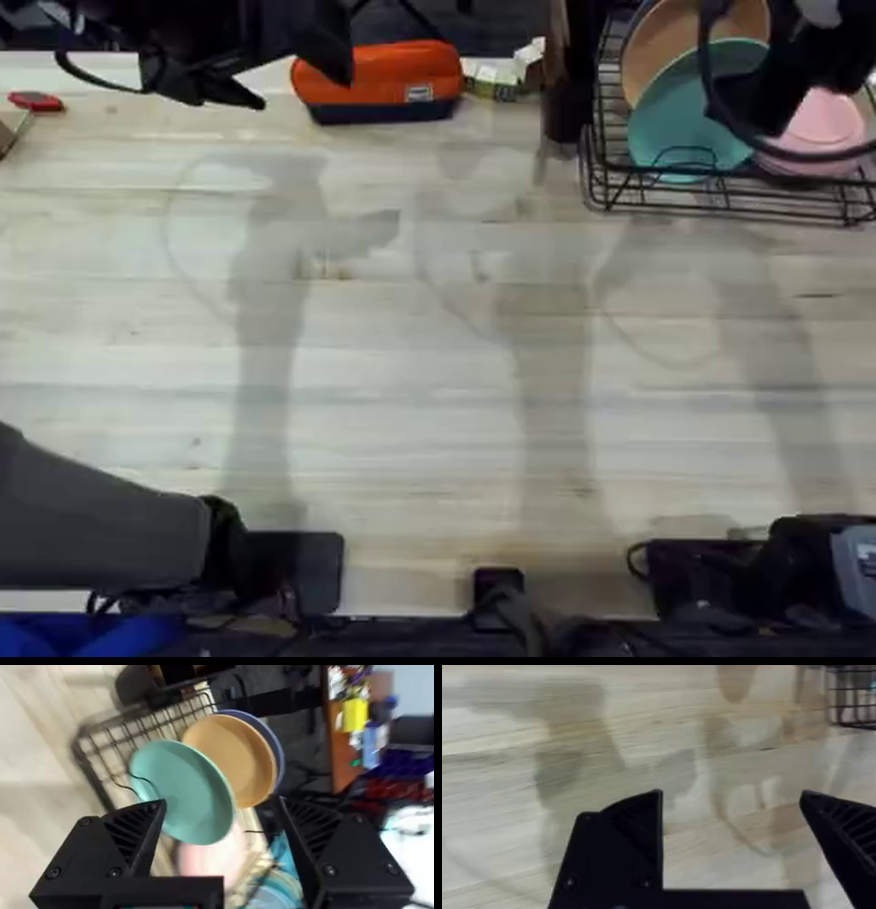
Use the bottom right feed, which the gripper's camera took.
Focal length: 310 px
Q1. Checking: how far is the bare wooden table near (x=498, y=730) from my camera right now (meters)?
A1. 0.321 m

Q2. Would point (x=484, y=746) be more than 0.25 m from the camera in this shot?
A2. Yep

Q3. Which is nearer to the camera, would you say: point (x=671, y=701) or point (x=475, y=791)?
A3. Point (x=475, y=791)

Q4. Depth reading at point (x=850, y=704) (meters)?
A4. 0.510 m

